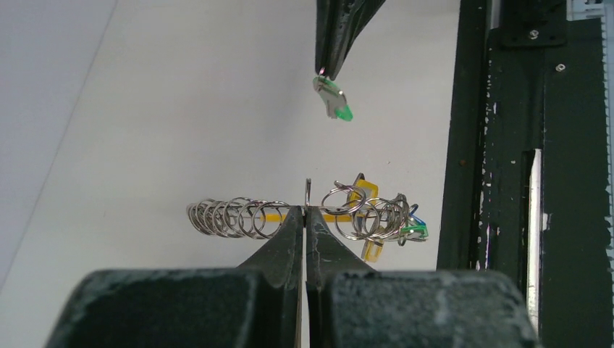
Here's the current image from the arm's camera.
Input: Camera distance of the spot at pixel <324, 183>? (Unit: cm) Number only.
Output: 42.5
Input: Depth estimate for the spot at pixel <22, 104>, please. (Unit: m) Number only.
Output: 0.547
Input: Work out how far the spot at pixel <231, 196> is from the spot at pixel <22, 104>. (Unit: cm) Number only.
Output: 43.1
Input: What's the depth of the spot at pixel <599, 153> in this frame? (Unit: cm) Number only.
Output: 33.4
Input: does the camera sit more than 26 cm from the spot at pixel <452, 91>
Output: Yes
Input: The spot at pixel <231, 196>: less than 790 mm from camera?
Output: Yes
